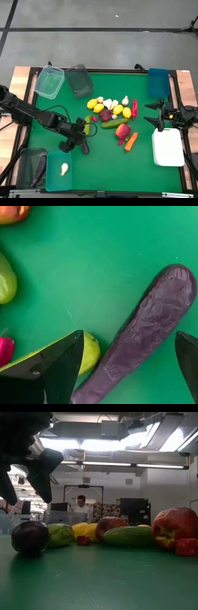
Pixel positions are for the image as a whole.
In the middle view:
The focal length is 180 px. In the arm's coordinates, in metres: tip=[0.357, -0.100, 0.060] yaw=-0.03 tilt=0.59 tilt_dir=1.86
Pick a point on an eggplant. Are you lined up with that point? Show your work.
Eggplant: at (149, 329)
Where the gripper would land: (137, 339)
Error right in the image ≈ 0.010 m
Error up in the image ≈ 0.007 m
Image right, in the arm's axes = (cos(yaw), sin(yaw)) = (cos(-0.03), sin(-0.03)) = (1.000, -0.030)
Image up, in the arm's axes = (-sin(yaw), cos(yaw)) = (0.030, 1.000)
Move = error right × image right + error up × image up = 0.010 × (1.000, -0.030) + 0.007 × (0.030, 1.000) = (0.010, 0.007) m
New position = tip + move = (0.357, -0.100) + (0.010, 0.007) = (0.367, -0.093) m
Length of the move = √(0.010² + 0.007²) = 0.012 m
Lined up (within 0.02 m)? 0.012 < 0.02, so yes
